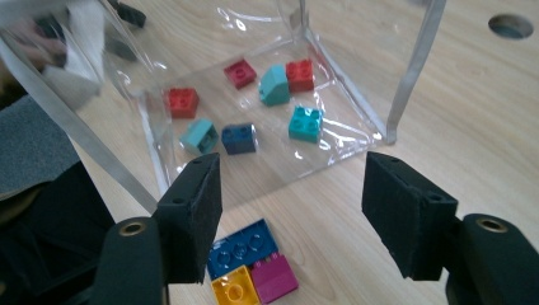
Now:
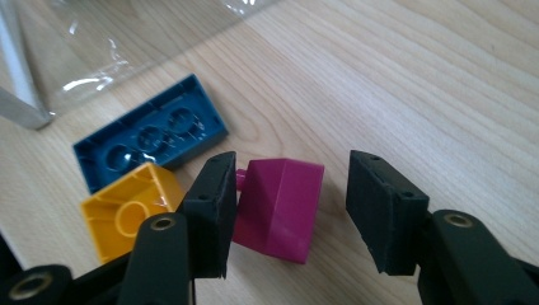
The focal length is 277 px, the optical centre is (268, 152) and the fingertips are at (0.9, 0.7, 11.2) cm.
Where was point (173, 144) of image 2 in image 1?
[252, 253]
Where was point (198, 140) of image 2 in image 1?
[264, 253]
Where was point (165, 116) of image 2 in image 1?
[247, 238]
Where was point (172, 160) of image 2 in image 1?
[252, 263]
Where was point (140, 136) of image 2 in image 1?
[235, 247]
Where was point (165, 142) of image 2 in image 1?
[247, 252]
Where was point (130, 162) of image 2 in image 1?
[230, 260]
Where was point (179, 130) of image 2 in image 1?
[254, 246]
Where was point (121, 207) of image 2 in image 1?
[229, 287]
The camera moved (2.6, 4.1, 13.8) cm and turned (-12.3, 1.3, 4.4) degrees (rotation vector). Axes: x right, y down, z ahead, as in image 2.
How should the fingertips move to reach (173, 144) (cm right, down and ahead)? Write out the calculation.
Same point in image 1: (252, 253)
Lens distortion: small
Without the rotation = (252, 253) rotated by (12.3, -1.3, -4.4) degrees = (252, 191)
Parallax in x = 252 - 173 = 79 px
Pixels from centre = 252 - 268 = -16 px
Depth = (focal length × move right - pixels from centre × move ahead) / parallax = (277 × 2.6 - (-16) × 13.8) / 79 = (720.2 - (-220.8)) / 79 = 941 / 79 = 11.9 cm
Right of the camera = (x - centre x) × depth / focal length = (173 - 268) × 11.9 / 277 = -4.1 cm
Down from the camera = (y - centre y) × depth / focal length = (144 - 152) × 11.9 / 277 = -0.3 cm
From the fingertips = (right, down, depth) - fingertips = (-4.1, -0.3, 11.9) - (0.9, 0.7, 11.2) = (-5.0, -1.0, 0.7) cm
Between the fingers? maybe
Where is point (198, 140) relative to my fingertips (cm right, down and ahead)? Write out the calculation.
Same point in image 1: (264, 253)
Lens distortion: small
Without the rotation = (264, 253) rotated by (12.3, -1.3, -4.4) degrees = (263, 190)
Parallax in x = 263 - 198 = 65 px
Pixels from centre = 263 - 268 = -5 px
Depth = (focal length × move right - pixels from centre × move ahead) / parallax = (277 × 2.6 - (-5) × 13.8) / 65 = (720.2 - (-69)) / 65 = 789.2 / 65 = 12.1 cm
Right of the camera = (x - centre x) × depth / focal length = (198 - 268) × 12.1 / 277 = -3.1 cm
Down from the camera = (y - centre y) × depth / focal length = (140 - 152) × 12.1 / 277 = -0.5 cm
From the fingertips = (right, down, depth) - fingertips = (-3.1, -0.5, 12.1) - (0.9, 0.7, 11.2) = (-4.0, -1.2, 0.9) cm
Between the fingers? maybe
